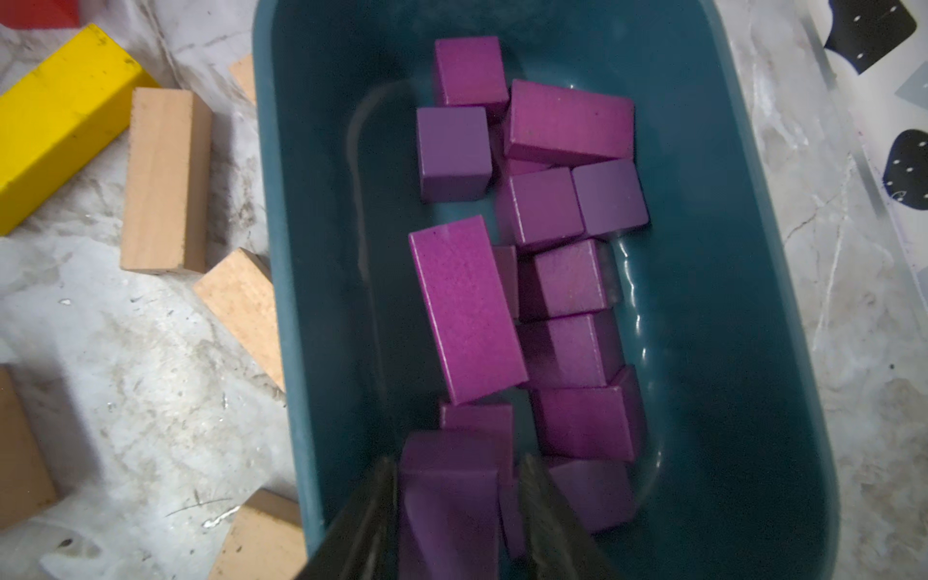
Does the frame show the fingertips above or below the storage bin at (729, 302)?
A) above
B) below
B
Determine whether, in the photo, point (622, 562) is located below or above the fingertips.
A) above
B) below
B
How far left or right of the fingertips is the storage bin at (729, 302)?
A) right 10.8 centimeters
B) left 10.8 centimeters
A
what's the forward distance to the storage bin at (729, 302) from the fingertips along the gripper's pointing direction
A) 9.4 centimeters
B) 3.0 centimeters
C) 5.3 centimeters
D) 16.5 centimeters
C
